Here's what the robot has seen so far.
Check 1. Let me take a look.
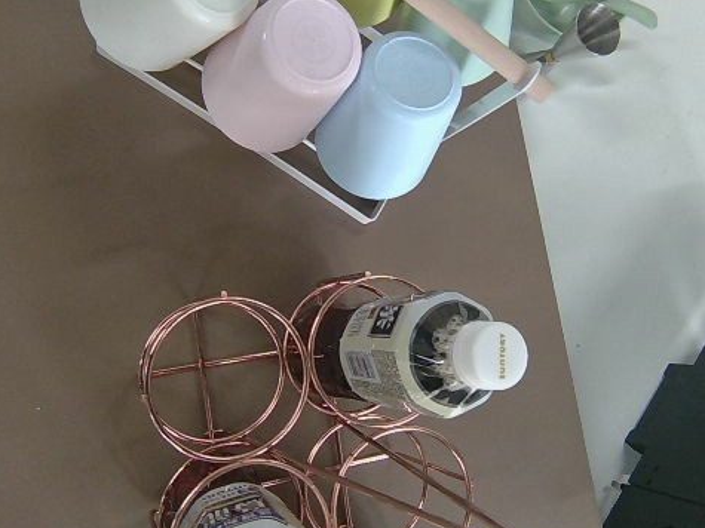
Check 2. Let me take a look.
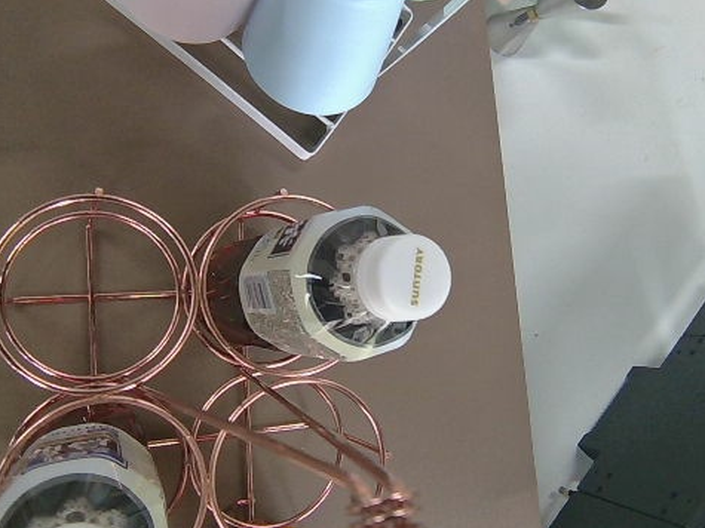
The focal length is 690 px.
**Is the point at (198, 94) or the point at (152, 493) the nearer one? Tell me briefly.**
Going with the point at (152, 493).

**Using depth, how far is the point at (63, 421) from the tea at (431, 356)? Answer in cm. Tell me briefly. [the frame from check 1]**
roughly 25.5 cm

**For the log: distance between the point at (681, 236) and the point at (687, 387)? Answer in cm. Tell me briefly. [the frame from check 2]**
About 17.9 cm apart.

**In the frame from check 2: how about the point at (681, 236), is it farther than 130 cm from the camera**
No.

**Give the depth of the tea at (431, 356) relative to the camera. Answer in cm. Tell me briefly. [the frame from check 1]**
32.2 cm from the camera.

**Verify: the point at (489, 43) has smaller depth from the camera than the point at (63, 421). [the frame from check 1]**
Yes.

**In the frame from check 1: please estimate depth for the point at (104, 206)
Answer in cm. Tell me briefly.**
Somewhere near 45.7 cm.

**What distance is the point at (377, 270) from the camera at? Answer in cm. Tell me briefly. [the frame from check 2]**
It's roughly 23.5 cm from the lens.

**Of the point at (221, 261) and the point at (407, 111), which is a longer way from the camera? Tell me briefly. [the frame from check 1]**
The point at (221, 261) lies farther out.

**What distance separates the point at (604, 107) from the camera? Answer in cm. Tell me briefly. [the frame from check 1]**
I'd say 72.9 cm.

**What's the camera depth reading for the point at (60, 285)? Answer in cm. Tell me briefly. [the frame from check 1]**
Somewhere near 44.4 cm.

